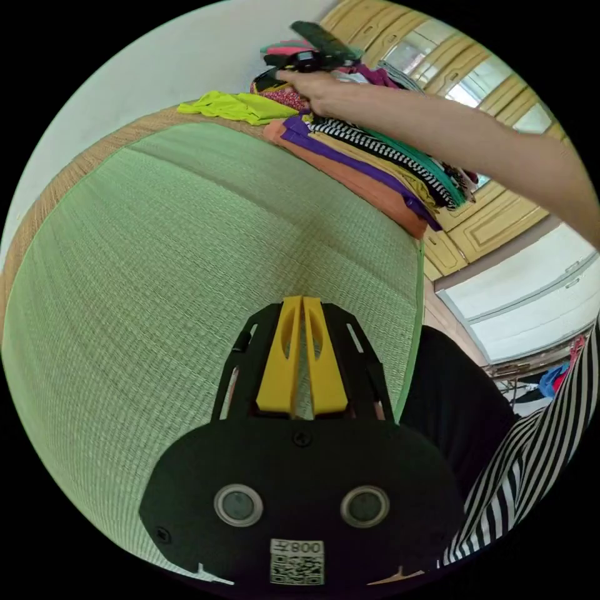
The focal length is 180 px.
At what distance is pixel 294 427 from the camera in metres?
0.050

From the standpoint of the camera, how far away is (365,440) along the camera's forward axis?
0.045m

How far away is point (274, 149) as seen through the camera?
195mm

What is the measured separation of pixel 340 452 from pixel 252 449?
28 millimetres

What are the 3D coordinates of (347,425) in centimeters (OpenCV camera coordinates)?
(1.5, 4.0, 4.9)

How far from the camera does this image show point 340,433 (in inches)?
1.87

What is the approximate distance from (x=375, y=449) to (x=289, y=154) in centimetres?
31.7

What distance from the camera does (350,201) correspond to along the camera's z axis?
20.5 cm

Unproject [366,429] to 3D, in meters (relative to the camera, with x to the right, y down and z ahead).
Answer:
(0.021, 0.041, 0.048)

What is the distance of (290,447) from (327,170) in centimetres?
29.5

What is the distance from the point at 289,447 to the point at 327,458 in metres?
0.012

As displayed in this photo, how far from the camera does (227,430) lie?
0.047 m

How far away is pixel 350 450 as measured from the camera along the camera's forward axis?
0.140 ft

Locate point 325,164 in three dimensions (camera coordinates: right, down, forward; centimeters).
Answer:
(3.4, -21.2, 21.2)

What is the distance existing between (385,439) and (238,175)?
0.237m

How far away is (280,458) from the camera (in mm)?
41

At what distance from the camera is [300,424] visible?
0.166ft
